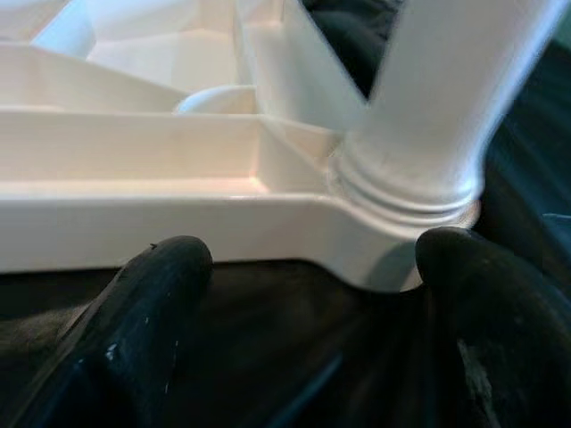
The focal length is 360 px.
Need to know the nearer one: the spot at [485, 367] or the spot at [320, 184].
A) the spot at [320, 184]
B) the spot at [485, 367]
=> B
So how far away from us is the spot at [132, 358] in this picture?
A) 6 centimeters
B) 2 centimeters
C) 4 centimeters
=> A
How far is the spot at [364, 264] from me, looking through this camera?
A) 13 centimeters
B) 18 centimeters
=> A
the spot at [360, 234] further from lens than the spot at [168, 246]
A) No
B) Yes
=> B
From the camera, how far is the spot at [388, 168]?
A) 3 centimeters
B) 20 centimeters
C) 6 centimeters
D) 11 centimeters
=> D
